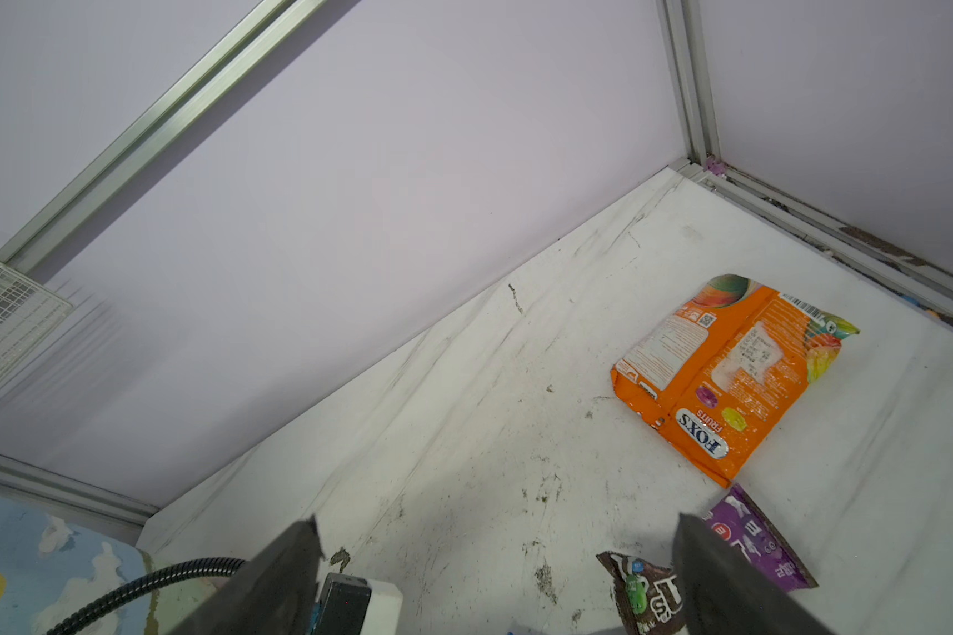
Question: A gripper heading camera-right to come level with the dark purple bar wrapper halts here. Which error is this, overshot or stopped short?
Answer: stopped short

Question: Reading the picture upward from its lower edge, which comes last, the dark purple bar wrapper or the orange packet at (717, 373)?
Answer: the orange packet

Question: Is there more horizontal room between the orange packet at (717, 373) and the left edge of the photo than between it and the right edge?
Answer: yes

Question: Looking from the bottom of the picture upward, is the orange packet at (717, 373) seen later than the dark purple bar wrapper?
Answer: yes

